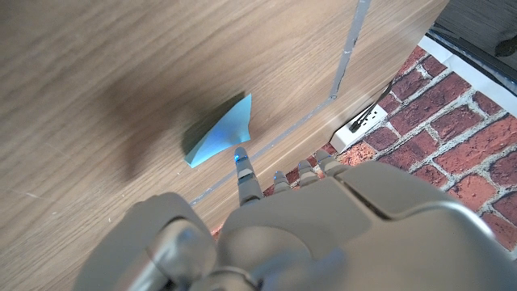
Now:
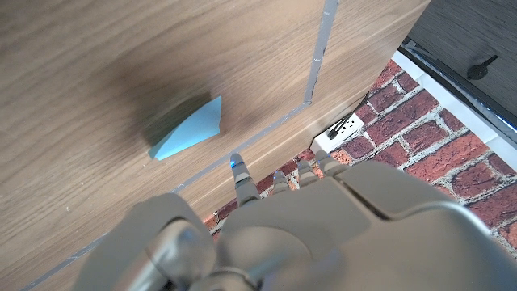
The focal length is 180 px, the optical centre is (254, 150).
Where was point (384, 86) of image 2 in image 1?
[407, 73]
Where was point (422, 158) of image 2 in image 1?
[454, 147]
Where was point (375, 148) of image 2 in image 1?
[399, 138]
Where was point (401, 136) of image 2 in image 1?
[429, 124]
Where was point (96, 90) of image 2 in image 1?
[141, 104]
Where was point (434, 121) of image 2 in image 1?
[466, 106]
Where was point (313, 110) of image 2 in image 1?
[336, 105]
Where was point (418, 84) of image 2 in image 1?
[445, 67]
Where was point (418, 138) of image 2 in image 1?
[448, 125]
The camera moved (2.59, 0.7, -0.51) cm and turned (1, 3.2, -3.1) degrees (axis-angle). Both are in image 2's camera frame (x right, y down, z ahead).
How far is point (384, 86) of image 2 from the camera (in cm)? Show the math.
In image 1: (407, 73)
Lens distortion: small, but non-square pixels can throw off triangulation
Estimated depth ~ 59.2 cm
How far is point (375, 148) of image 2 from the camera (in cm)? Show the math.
In image 1: (399, 138)
Lens distortion: small
Corrected for the turn = (399, 138) rotated by (-1, -3.2, 3.1) degrees = (383, 149)
Disparity in x = 383 - 375 = 8 px, too small to triangulate
Estimated depth ~ 58.1 cm
